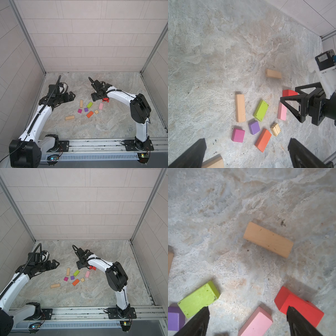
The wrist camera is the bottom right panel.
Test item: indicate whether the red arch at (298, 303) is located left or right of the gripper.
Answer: Right
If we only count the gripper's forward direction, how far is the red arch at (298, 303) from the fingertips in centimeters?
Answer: 3.1 cm
